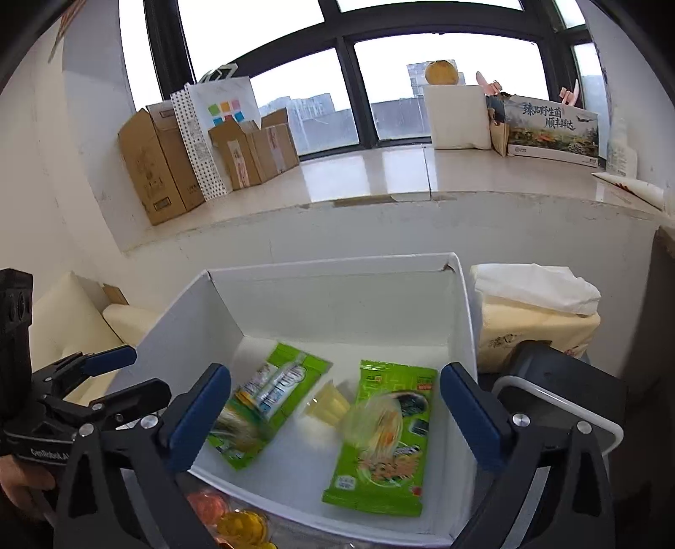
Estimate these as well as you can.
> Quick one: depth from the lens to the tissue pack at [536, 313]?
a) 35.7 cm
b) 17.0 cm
b
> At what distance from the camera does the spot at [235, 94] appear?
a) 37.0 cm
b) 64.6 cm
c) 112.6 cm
b
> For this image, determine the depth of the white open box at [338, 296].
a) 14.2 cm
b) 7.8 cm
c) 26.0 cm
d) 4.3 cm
c
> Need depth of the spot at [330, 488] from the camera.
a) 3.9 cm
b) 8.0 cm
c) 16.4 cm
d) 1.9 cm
c
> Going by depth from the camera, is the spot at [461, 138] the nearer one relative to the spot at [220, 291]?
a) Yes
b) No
b
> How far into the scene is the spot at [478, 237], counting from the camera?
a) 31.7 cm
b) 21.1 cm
a
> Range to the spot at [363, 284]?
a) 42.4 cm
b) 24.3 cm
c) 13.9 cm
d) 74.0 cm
b
